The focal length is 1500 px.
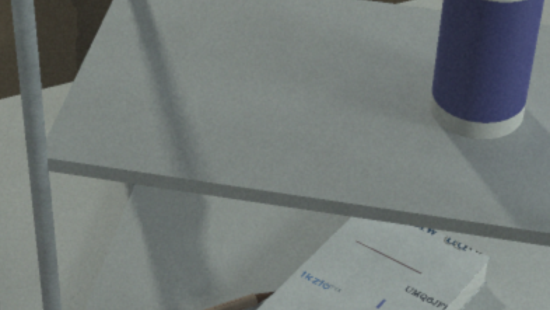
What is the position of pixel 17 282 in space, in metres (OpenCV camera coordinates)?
(-0.223, 0.111, 1.303)

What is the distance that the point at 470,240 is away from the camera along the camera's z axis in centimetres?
134.3

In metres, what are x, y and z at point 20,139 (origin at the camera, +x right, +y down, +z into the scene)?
(-0.245, -0.015, 1.451)

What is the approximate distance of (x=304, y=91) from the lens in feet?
3.693

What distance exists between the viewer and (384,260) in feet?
4.192

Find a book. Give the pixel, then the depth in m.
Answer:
(368, 306), 1.235 m

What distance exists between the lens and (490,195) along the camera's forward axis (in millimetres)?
1042

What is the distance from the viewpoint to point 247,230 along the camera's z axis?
1344 millimetres

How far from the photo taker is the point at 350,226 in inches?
51.53

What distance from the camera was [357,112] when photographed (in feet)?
3.636

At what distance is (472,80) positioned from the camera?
105.8cm
